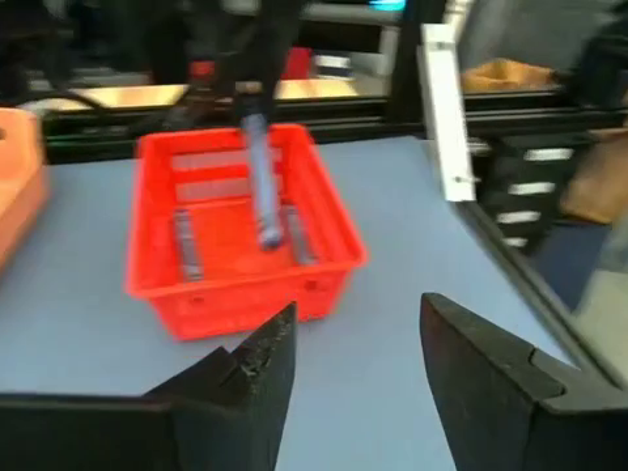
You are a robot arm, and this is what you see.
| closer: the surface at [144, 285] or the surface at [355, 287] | the surface at [144, 285] |
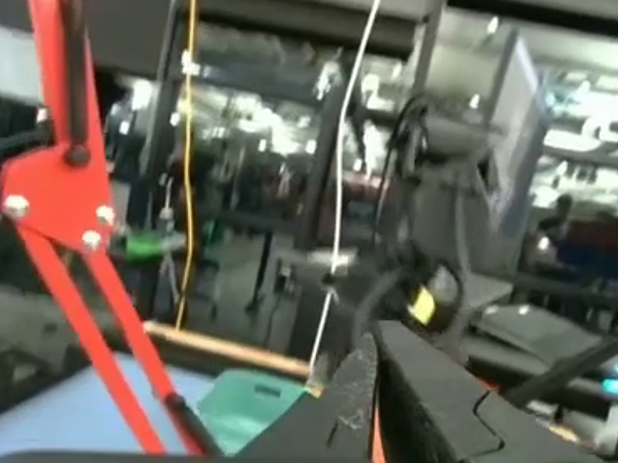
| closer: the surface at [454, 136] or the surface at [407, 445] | the surface at [407, 445] |
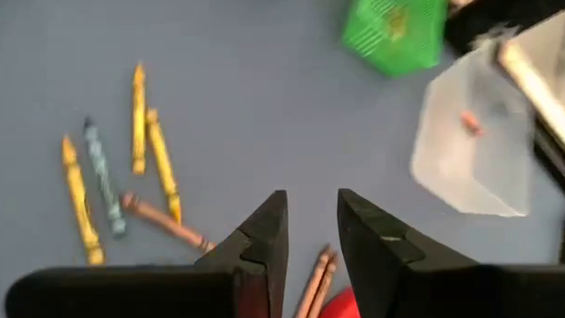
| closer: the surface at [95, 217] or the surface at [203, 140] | the surface at [95, 217] |
